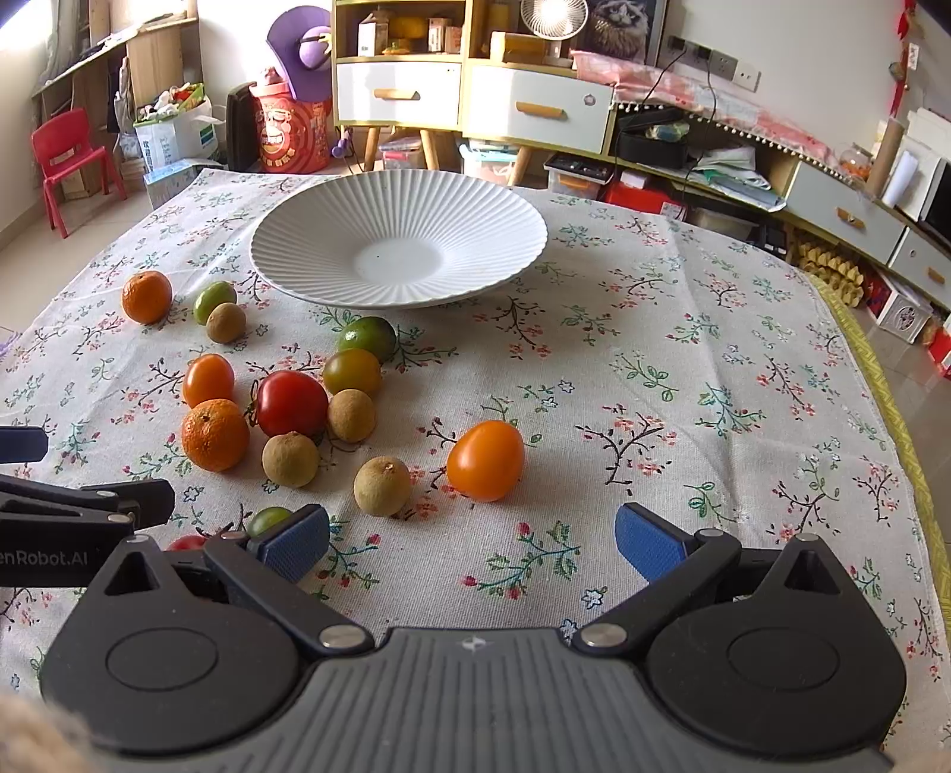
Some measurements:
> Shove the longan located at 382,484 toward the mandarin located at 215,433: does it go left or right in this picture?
left
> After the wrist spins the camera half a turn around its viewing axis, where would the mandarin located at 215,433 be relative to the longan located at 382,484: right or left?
right
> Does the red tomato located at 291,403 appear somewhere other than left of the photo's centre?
no
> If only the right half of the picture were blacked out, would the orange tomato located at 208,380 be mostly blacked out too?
no
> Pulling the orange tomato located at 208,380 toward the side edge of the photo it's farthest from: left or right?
right
